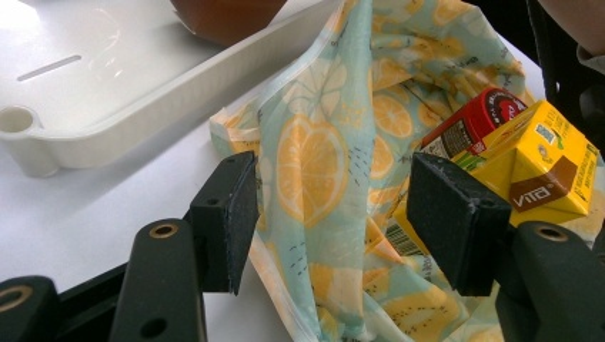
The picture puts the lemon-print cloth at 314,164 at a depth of 13.2 centimetres.
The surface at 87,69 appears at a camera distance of 18.8 centimetres.
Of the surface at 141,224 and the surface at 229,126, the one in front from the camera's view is the surface at 141,224.
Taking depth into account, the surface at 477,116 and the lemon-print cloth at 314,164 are 14.3 centimetres apart.
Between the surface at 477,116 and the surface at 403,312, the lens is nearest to the surface at 403,312.
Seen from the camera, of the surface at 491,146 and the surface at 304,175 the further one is the surface at 491,146.
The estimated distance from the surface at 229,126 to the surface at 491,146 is 15.5 centimetres.
